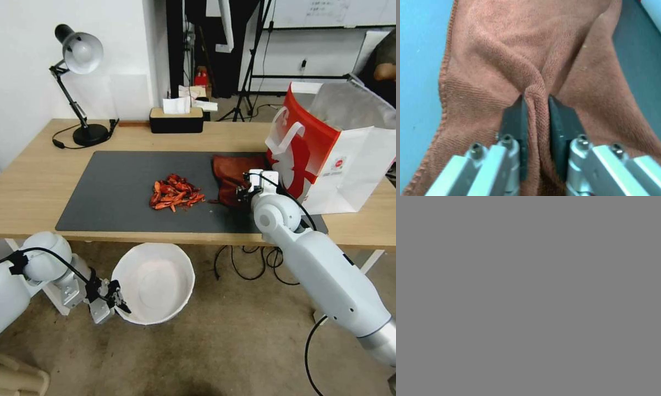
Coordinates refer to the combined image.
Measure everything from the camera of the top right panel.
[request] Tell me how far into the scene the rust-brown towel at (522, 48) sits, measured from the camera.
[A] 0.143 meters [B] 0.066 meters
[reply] [A] 0.143 meters
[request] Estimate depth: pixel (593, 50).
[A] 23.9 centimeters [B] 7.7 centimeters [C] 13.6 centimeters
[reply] [C] 13.6 centimeters
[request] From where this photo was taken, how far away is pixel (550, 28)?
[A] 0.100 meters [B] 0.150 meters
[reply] [B] 0.150 meters
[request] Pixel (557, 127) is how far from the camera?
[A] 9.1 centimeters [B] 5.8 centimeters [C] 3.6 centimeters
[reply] [A] 9.1 centimeters
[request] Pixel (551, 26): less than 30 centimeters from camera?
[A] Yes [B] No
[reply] [A] Yes
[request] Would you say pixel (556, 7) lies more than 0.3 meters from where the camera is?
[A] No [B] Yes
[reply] [A] No
